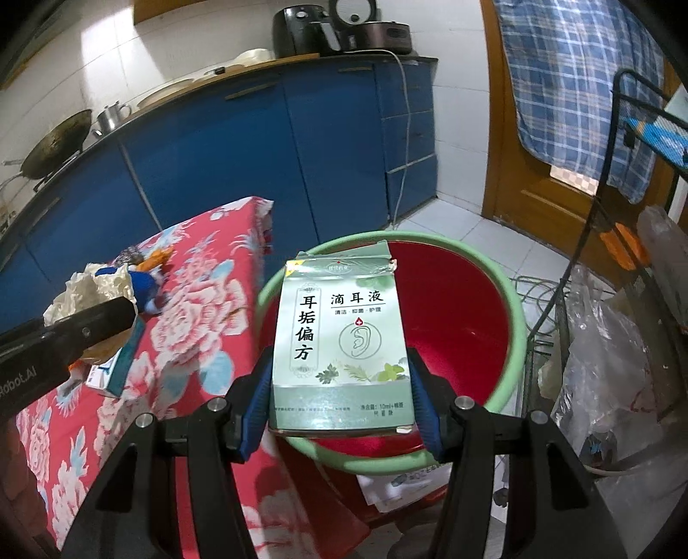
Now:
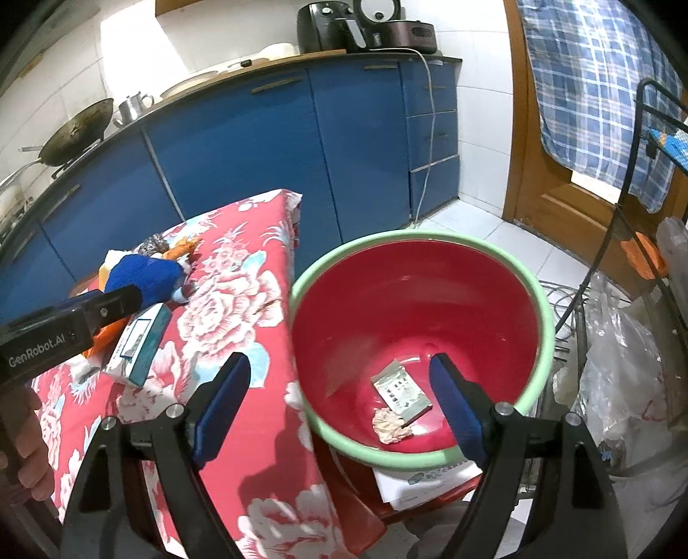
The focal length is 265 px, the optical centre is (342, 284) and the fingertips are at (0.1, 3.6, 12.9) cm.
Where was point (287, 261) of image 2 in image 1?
[254, 269]
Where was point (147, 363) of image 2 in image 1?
[124, 373]
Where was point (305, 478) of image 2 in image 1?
[269, 484]
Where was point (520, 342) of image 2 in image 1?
[493, 339]
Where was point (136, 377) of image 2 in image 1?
[114, 387]
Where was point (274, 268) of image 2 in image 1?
[240, 276]
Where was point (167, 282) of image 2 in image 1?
[142, 294]
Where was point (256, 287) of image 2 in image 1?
[223, 296]
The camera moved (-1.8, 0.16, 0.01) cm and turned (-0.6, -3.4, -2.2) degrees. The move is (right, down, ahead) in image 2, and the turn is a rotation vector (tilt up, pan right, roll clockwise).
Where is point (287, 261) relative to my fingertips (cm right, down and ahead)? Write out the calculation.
In image 1: (254, 269)
Lens distortion: too large to triangulate
Estimated depth ≈ 27.7 cm
Right of the camera ≈ -5.9 cm
Down from the camera ≈ -2.4 cm
Offset = (right, down, depth) − fingertips = (-5.9, -2.4, 27.7) − (0.1, 3.6, 12.9) = (-6.0, -6.0, 14.8) cm
Would the fingertips close on that exact spot? no
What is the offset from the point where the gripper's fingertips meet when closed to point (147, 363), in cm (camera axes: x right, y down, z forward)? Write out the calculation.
In image 1: (124, 373)
Lens distortion: too large to triangulate
Estimated depth ≈ 18.8 cm
Right of the camera ≈ -18.0 cm
Down from the camera ≈ 7.3 cm
Offset = (right, down, depth) − fingertips = (-18.0, 7.3, 18.8) − (0.1, 3.6, 12.9) = (-18.1, 3.7, 5.9) cm
Would the fingertips close on that exact spot? no
